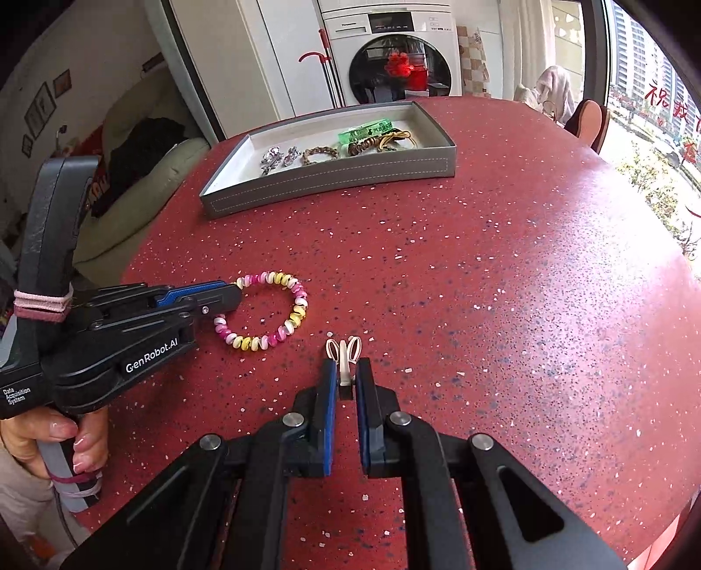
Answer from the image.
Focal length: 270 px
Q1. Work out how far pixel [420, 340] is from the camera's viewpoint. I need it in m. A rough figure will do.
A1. Maybe 0.16 m.

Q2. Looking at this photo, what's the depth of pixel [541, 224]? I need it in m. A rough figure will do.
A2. I'd say 0.19 m.

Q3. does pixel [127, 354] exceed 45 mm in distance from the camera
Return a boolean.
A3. True

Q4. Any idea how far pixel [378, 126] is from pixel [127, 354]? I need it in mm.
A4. Estimated: 357 mm.

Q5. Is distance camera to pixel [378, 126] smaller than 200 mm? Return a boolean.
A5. False

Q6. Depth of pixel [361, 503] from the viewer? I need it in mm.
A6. Somewhere near 111 mm.

